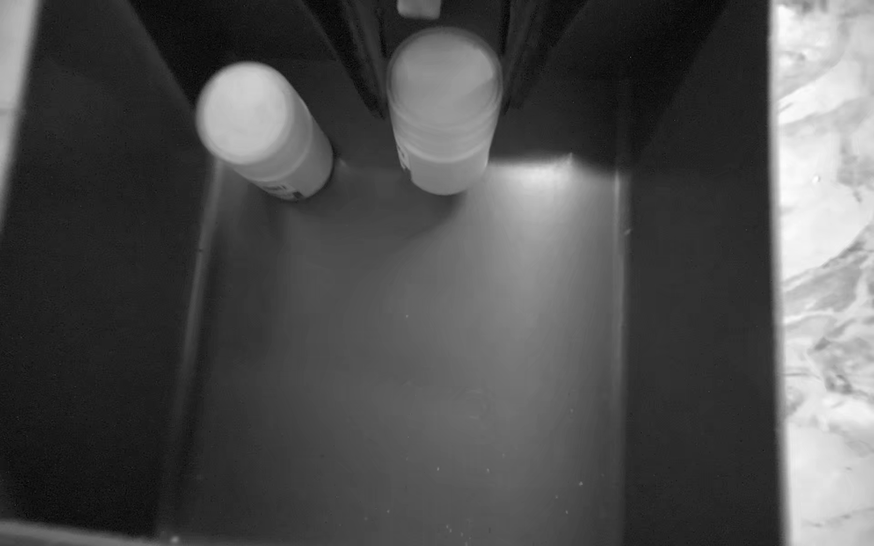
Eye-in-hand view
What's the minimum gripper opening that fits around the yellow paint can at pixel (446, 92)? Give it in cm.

2.9cm

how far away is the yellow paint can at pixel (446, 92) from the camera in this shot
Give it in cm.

7.8cm

